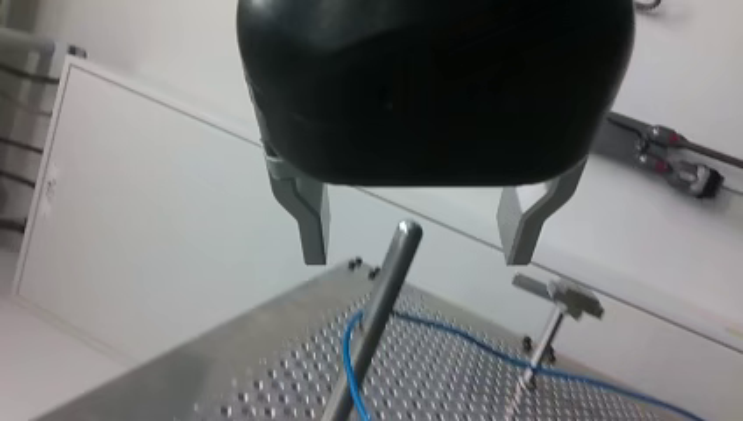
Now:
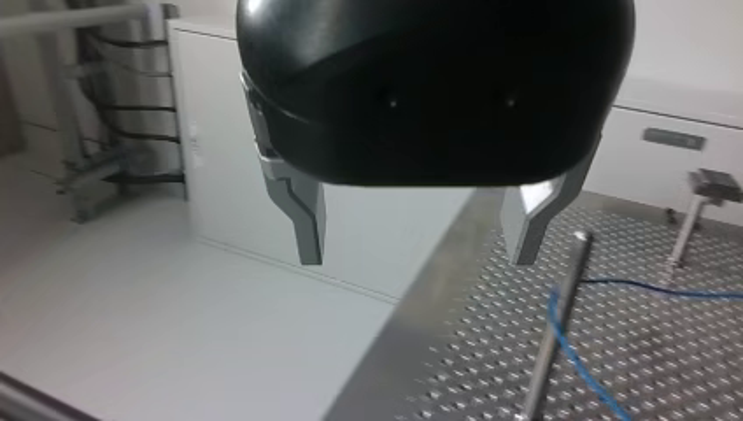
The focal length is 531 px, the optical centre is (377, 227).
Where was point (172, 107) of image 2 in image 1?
[40, 149]
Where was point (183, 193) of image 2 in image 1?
[18, 243]
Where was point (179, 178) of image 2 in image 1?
[21, 225]
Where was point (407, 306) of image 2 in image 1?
[191, 351]
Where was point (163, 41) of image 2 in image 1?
[56, 80]
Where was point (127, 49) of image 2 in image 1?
[17, 79]
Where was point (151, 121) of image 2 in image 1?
[14, 159]
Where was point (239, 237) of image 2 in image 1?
[66, 306]
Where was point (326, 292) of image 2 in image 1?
hidden
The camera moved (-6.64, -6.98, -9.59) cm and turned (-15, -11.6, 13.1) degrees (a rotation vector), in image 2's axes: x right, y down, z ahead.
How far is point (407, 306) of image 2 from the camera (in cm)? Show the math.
Match in image 1: (191, 351)
Lens distortion: small
Without the rotation = (191, 351) rotated by (15, 11.6, -13.1) degrees = (324, 232)
Disparity in x = 324 - 407 = -83 px
Pixels from centre = 324 - 377 = -53 px
Depth = (focal length * move right - pixels from centre * move ahead) / disparity = (531 * (-6.64) - (-53) * (-9.59)) / (-83) = (-3525.84 - 508.27) / (-83) = -4034.11 / (-83) = 48.6 cm
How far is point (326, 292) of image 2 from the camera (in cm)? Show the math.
Match in image 1: hidden, so can't triangulate
Estimated depth: about 165.5 cm
